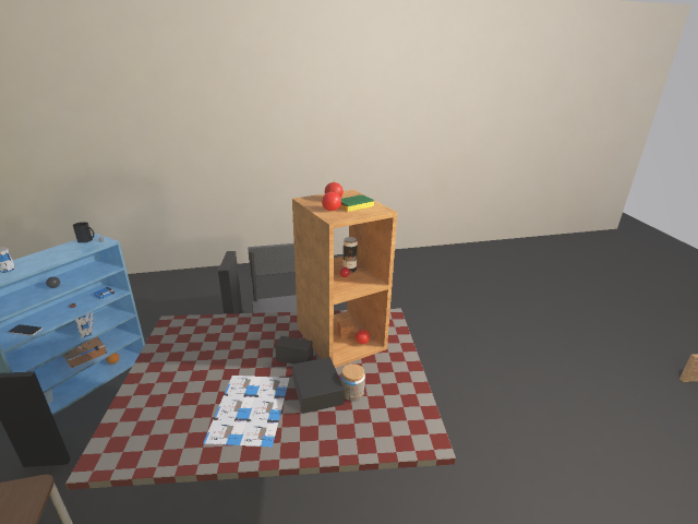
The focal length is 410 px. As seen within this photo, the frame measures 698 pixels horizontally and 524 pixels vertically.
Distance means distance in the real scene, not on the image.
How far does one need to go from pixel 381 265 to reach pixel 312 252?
0.267 meters

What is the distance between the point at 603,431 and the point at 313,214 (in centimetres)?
223.6

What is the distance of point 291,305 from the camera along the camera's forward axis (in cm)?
271.7

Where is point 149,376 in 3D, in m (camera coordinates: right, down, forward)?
(-0.723, 0.414, 1.488)

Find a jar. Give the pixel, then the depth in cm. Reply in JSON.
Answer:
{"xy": [352, 381], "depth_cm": 136.0}

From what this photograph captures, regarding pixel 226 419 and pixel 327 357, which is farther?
pixel 327 357

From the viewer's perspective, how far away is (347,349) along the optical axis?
5.311 feet

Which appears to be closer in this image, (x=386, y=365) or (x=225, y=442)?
(x=225, y=442)

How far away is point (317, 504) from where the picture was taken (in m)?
1.977

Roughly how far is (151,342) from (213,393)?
43.5 centimetres

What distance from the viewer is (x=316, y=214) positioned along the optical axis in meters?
1.356

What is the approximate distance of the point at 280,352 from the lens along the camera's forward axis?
5.087ft

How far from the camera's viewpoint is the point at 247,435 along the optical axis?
4.148 feet

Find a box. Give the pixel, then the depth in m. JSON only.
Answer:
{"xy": [317, 384], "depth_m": 1.371}

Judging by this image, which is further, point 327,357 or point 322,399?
point 327,357

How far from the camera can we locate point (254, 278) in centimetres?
267.2

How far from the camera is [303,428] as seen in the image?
4.236ft

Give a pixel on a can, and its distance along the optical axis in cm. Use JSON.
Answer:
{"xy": [350, 253], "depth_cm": 155.3}

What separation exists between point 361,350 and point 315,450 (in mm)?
471

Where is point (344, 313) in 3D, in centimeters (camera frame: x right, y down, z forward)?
(-2.2, 23.3, 184.7)
